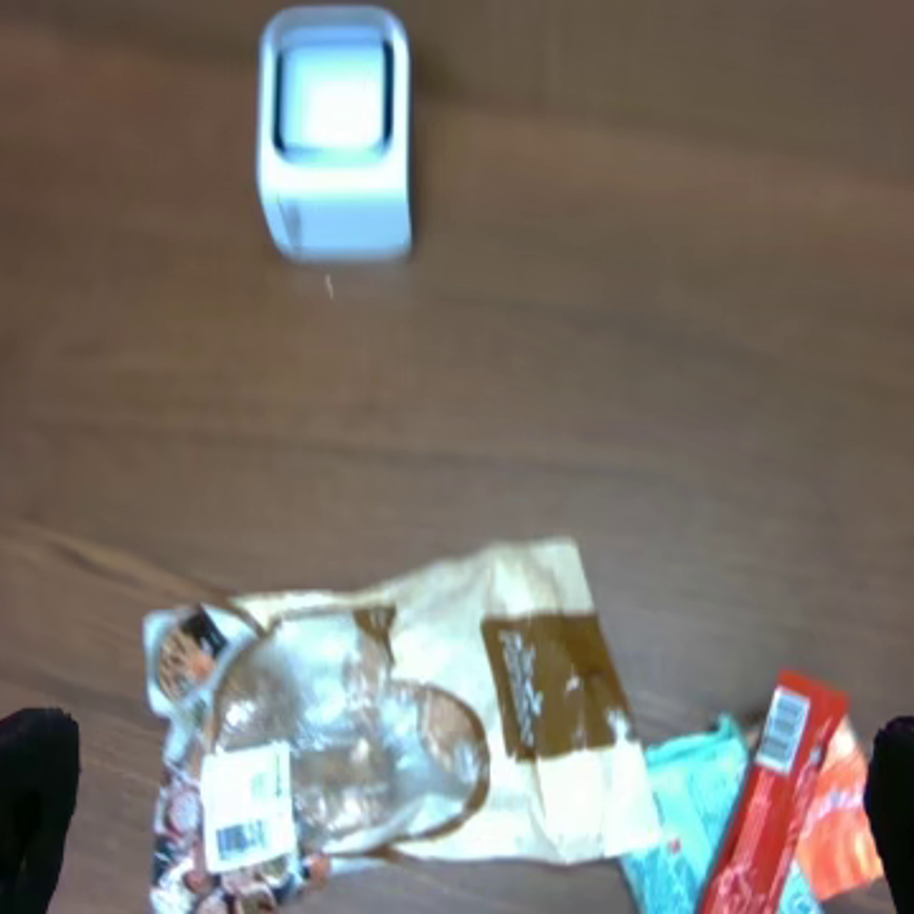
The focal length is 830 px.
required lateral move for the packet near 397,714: left
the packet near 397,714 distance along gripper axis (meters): 0.23
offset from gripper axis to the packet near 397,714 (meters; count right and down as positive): (-0.04, 0.21)
